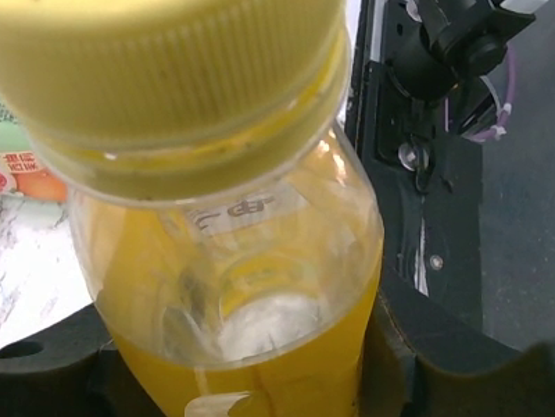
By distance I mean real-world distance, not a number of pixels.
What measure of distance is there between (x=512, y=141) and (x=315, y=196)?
531 mm

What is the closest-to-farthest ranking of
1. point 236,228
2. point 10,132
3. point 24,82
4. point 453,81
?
point 24,82
point 236,228
point 10,132
point 453,81

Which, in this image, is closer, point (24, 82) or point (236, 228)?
point (24, 82)

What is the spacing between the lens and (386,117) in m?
0.497

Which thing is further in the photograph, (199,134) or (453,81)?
(453,81)

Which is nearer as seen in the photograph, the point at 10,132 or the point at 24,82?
the point at 24,82

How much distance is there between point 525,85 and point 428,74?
0.177m

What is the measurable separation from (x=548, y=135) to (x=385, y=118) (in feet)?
0.672

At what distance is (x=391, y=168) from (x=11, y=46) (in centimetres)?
46.0

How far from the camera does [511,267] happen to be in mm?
487

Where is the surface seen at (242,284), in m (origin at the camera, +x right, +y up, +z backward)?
(-0.005, -0.011, -0.078)

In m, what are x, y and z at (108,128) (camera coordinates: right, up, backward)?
(-0.016, 0.007, -0.051)

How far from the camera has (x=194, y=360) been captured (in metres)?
0.083

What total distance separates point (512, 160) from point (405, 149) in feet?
0.417

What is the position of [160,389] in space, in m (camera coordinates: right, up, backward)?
(-0.019, -0.029, -0.089)

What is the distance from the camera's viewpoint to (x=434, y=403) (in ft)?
0.201

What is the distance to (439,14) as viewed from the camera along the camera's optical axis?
0.412 metres

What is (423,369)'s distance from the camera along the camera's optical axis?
65mm

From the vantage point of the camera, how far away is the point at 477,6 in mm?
385

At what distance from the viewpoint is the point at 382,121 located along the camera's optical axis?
1.621 ft

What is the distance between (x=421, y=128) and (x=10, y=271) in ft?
1.178

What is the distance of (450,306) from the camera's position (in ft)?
1.477

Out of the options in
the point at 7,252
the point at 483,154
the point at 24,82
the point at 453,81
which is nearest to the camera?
the point at 24,82
